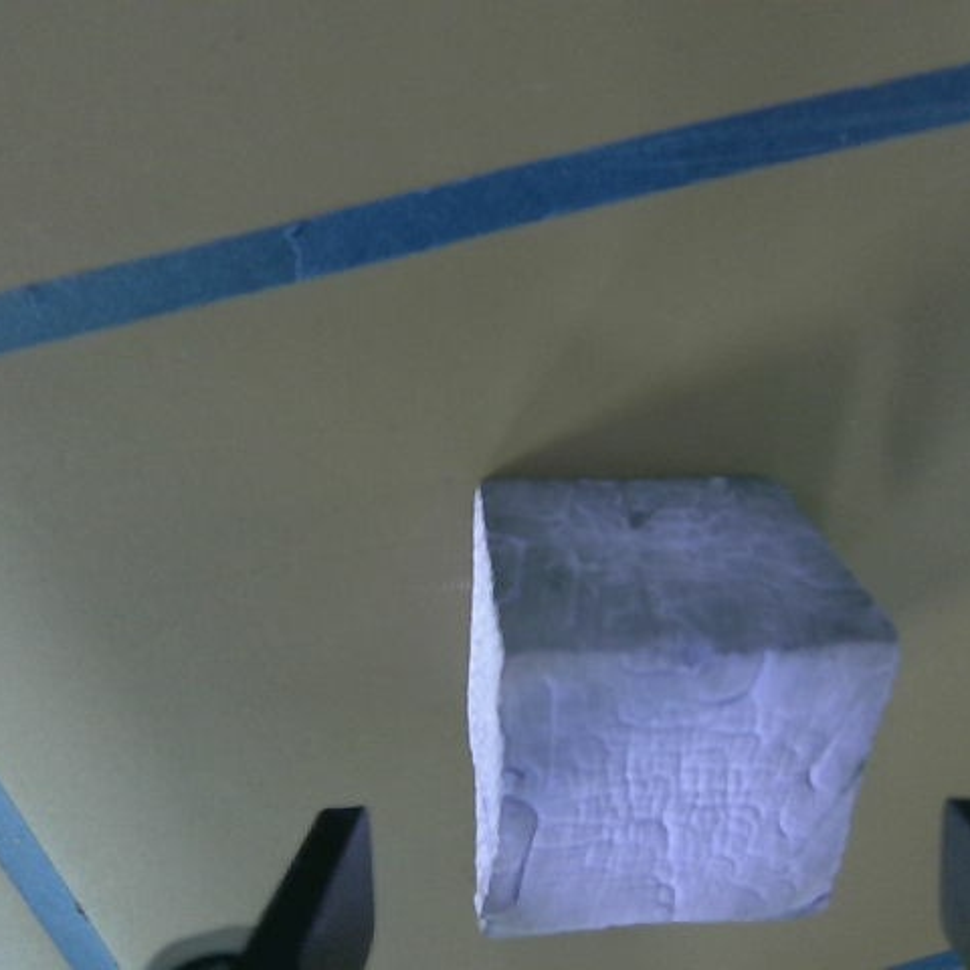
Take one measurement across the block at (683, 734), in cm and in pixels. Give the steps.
Physical size ≈ 8.1 cm
Opposite edges: (681, 480), (685, 922)
Apparent size = √((685 - 681)² + (922 - 480)²) = 442 px
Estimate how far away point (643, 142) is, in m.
0.164
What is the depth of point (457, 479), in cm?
18.5
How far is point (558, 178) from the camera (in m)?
0.164
